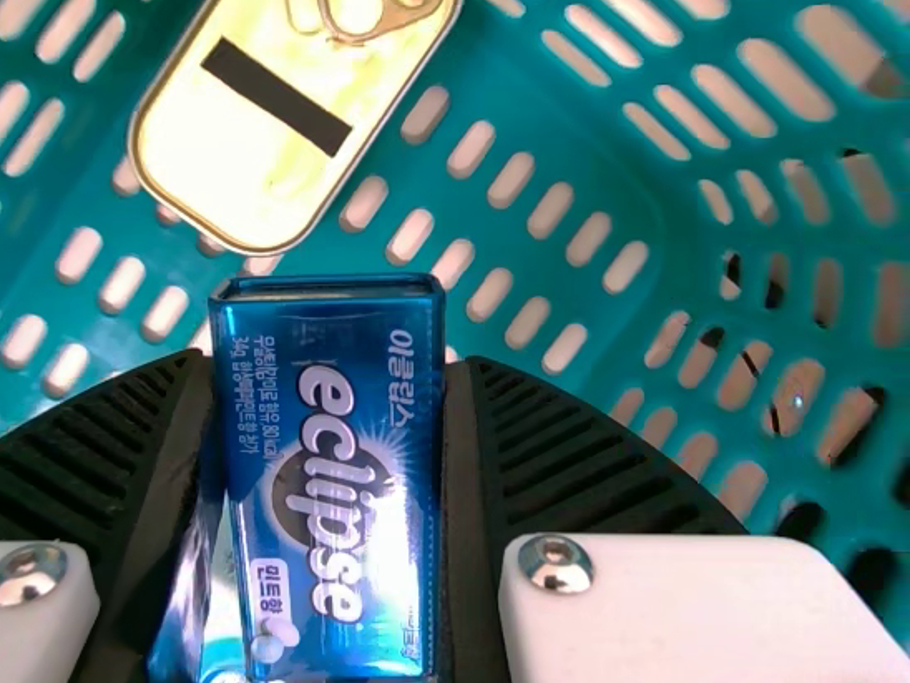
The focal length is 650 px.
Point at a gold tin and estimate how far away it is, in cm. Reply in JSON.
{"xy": [298, 82], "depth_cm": 17.3}
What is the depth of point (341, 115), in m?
0.175
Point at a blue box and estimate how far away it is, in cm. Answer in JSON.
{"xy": [329, 509], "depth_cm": 11.5}
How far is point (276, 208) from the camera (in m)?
0.177
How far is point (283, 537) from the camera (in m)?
0.116
